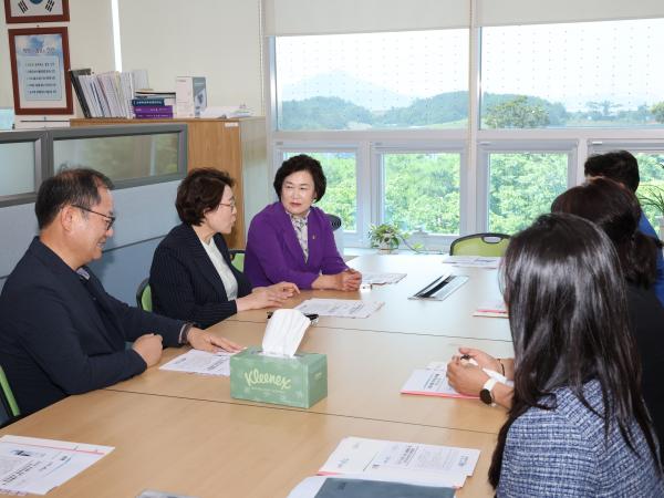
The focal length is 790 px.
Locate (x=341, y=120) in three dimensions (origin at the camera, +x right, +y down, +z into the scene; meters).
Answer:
(0.07, -0.97, 5.95)

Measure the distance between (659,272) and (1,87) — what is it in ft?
18.5

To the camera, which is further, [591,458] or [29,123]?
[29,123]

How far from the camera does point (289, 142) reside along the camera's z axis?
19.9 feet

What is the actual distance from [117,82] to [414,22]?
215 centimetres

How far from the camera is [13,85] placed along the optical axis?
6445mm

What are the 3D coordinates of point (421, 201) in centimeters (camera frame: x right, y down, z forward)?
(67, -35, 588)

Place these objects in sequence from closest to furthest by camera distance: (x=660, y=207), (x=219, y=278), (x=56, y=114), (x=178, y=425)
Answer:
(x=178, y=425), (x=219, y=278), (x=660, y=207), (x=56, y=114)

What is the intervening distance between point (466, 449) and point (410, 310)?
1.38m

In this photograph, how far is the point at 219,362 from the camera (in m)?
2.50

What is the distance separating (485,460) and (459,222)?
4142 millimetres

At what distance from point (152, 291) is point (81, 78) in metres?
3.01

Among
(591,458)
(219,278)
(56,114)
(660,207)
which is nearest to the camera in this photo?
(591,458)

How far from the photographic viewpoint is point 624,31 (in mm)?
5180

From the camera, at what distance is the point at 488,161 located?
18.5 feet

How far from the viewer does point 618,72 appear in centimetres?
524

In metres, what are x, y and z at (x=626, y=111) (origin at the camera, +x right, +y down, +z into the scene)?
(1.98, -0.92, 5.27)

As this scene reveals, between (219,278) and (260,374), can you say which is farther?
(219,278)

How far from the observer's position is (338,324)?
297 centimetres

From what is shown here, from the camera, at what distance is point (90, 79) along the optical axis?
5676 millimetres

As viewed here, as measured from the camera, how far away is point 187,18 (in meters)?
6.06

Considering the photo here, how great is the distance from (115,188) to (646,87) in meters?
3.50

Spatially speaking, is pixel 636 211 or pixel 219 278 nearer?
pixel 636 211
